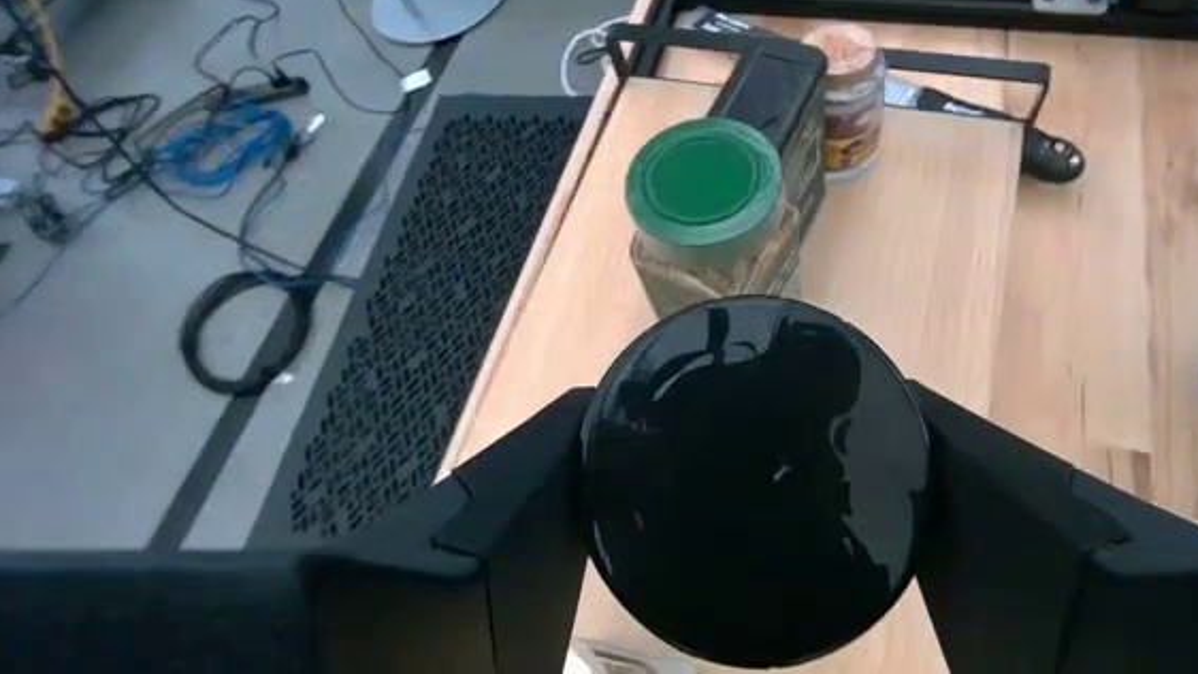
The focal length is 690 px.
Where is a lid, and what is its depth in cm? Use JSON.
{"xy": [706, 182], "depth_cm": 19.5}
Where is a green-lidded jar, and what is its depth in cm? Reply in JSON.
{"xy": [715, 246], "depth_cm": 18.8}
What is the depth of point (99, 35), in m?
2.086
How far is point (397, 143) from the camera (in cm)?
166.5
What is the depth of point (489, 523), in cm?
6.3
